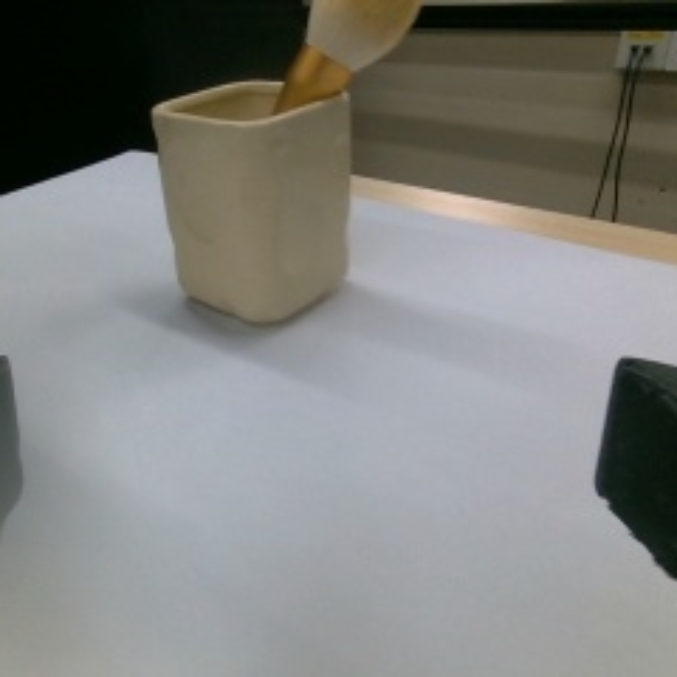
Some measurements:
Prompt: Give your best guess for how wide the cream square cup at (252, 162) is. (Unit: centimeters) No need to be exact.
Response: 9 centimeters.

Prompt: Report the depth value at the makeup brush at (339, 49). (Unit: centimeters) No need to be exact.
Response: 28 centimeters.

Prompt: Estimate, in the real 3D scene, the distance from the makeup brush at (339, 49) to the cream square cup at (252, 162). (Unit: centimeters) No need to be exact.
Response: 7 centimeters.

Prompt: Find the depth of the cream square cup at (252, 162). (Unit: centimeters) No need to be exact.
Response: 27 centimeters.

